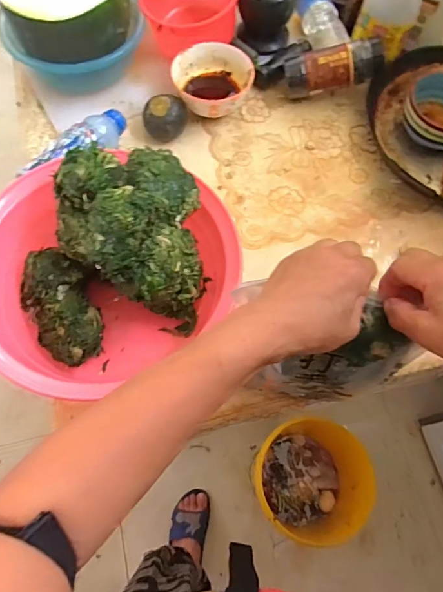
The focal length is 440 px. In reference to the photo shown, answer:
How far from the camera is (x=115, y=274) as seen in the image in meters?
0.481

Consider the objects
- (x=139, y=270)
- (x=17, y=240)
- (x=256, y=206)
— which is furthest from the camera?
(x=256, y=206)

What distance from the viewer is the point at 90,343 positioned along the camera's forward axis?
21.22 inches

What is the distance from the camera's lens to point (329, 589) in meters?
1.184

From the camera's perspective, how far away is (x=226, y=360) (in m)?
0.286

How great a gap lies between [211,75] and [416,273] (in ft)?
1.948

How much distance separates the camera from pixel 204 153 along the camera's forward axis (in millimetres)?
732

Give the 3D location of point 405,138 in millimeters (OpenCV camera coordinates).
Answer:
(323, -277, 772)

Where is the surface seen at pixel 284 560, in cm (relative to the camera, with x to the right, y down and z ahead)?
(17.0, 71.1, 120.6)

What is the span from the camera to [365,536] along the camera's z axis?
4.102 ft

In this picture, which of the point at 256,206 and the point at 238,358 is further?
the point at 256,206

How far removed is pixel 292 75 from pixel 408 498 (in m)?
1.171

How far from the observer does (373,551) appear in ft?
4.033

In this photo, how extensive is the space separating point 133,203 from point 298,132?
0.421 meters

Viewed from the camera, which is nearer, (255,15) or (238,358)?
(238,358)

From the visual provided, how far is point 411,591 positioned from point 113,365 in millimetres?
1118

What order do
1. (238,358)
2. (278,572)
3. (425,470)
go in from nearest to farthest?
(238,358) < (278,572) < (425,470)

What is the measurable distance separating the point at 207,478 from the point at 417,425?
639mm

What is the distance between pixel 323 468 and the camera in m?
1.237

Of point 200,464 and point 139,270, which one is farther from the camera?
point 200,464

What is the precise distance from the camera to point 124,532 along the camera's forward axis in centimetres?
118.5

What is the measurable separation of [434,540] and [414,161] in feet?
3.485

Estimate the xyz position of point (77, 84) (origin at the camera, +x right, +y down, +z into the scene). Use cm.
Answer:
(-24.5, -35.8, 74.1)
